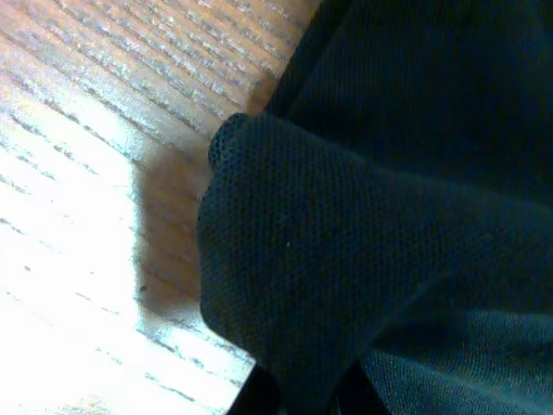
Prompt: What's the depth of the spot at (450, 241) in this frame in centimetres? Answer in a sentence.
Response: The camera sees the spot at (450, 241) at a depth of 7.8 cm.

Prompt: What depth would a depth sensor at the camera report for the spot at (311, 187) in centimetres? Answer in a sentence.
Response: The picture puts the spot at (311, 187) at a depth of 7.4 cm.

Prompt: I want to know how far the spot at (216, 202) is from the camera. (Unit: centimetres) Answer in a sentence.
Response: The spot at (216, 202) has a depth from the camera of 7.6 cm.

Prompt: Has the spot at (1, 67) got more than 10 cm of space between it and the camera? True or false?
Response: False.

